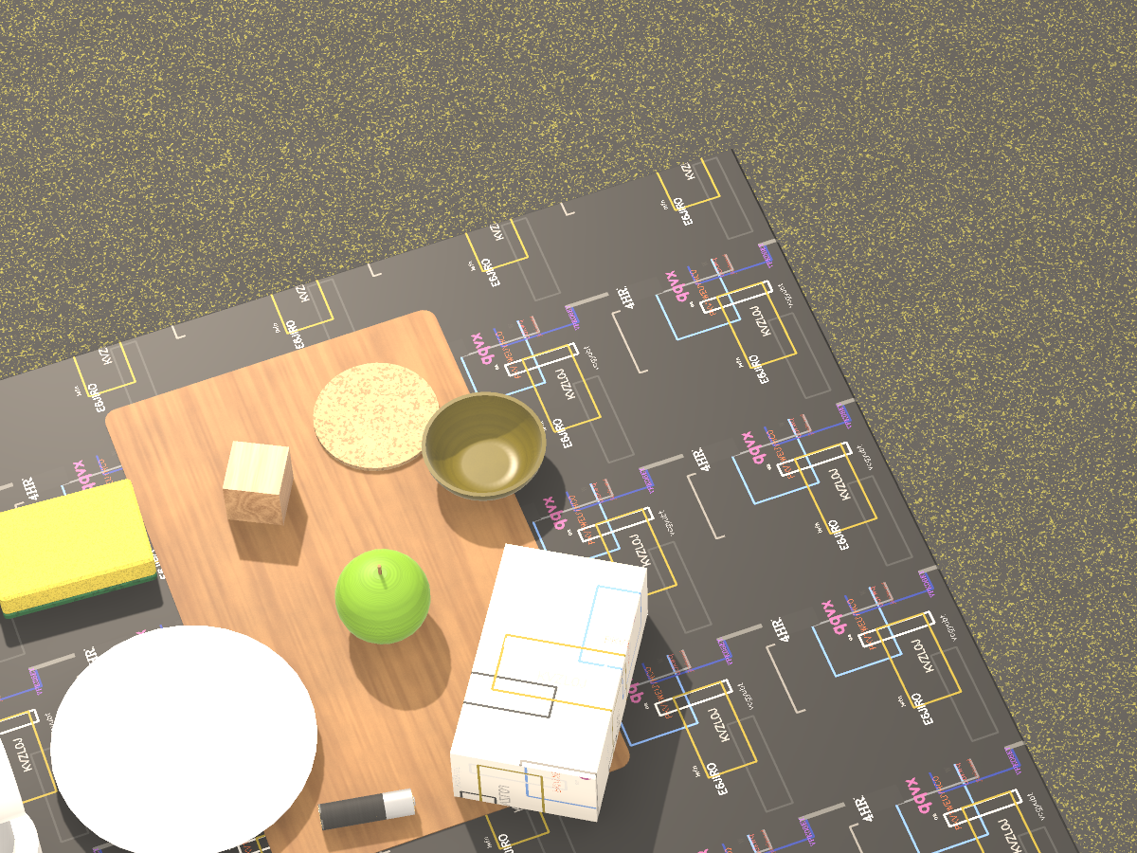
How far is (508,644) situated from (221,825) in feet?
0.765

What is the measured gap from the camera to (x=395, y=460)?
3.294 m

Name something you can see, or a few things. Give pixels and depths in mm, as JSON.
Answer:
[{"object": "plate", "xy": [184, 741], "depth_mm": 3170}, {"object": "bowl", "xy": [483, 445], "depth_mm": 3299}]

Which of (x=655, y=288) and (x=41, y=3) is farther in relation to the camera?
(x=41, y=3)

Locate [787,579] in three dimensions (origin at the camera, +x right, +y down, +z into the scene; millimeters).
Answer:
(156, 109, 3236)

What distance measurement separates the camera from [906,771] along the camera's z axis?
3148 millimetres

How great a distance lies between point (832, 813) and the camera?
10.273 ft

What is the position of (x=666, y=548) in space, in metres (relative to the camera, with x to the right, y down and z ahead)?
(0.070, 0.087, 3.253)

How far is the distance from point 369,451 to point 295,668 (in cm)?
18.5

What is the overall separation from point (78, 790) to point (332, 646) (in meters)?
0.210

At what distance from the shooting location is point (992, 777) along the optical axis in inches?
123.76

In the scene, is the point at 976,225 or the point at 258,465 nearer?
the point at 258,465

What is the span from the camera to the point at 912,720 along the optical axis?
3.170 meters

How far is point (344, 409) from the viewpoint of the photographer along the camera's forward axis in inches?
130.68

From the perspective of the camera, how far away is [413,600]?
317.4 cm

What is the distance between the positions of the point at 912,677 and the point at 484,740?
31.4cm

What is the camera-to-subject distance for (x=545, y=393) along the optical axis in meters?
3.329

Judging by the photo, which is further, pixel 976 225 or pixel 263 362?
pixel 976 225
